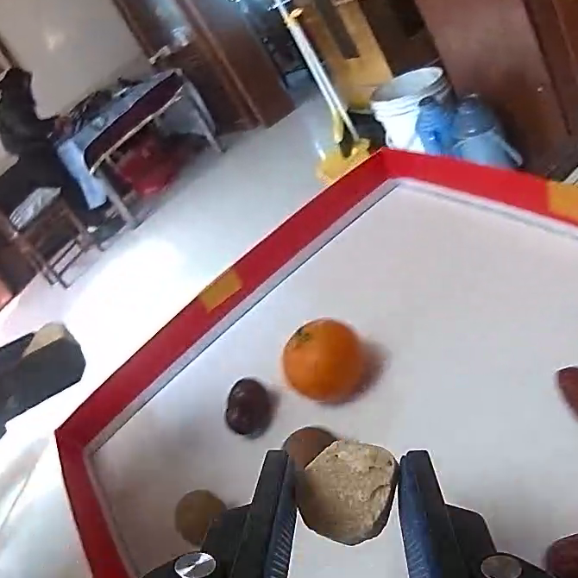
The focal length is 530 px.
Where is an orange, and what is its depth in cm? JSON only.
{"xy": [323, 358], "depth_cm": 21.1}
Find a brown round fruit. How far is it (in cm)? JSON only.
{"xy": [198, 510], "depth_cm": 19.3}
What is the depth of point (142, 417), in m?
0.278
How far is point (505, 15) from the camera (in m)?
1.216
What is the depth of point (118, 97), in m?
3.327
